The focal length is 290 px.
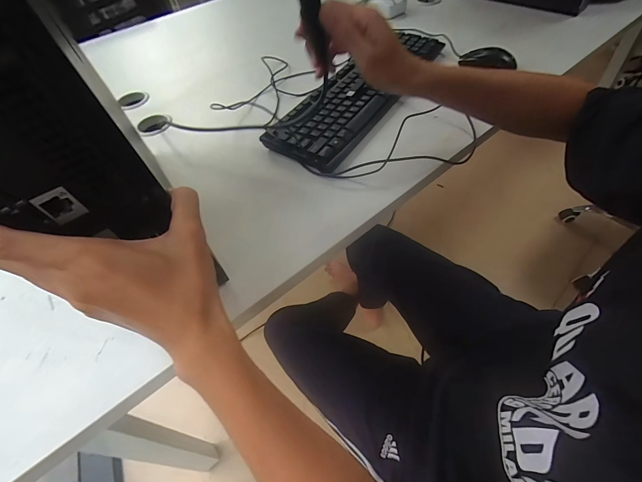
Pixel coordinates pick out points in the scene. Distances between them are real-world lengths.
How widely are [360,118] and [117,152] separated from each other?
371mm

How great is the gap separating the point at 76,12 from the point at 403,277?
1261mm

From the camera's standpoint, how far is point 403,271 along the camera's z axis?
687 mm

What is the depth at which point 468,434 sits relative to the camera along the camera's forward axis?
0.435 m

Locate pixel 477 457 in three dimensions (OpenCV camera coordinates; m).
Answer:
(0.221, 0.305, 0.414)

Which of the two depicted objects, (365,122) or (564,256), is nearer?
(365,122)

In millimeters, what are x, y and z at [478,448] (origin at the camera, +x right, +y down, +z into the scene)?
(225, 296, 420)

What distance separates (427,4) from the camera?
799mm

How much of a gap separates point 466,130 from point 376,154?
0.541 feet

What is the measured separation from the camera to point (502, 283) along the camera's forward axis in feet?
3.766

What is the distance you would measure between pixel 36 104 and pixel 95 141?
0.030 meters

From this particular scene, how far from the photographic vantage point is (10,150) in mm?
158

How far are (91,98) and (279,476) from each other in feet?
0.916

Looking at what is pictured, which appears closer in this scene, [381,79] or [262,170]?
[381,79]

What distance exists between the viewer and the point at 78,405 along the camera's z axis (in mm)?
277

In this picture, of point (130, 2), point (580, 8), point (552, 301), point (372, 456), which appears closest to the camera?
point (372, 456)

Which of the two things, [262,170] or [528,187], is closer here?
[262,170]

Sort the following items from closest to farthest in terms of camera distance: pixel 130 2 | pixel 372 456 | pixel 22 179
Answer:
1. pixel 22 179
2. pixel 372 456
3. pixel 130 2

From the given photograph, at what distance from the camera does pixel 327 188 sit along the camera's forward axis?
426 millimetres

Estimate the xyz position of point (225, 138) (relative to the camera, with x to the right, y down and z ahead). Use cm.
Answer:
(-16.2, -17.4, 49.9)

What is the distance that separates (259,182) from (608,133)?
0.412 metres

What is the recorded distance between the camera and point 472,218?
1.379m

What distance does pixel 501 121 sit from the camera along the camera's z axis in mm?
398
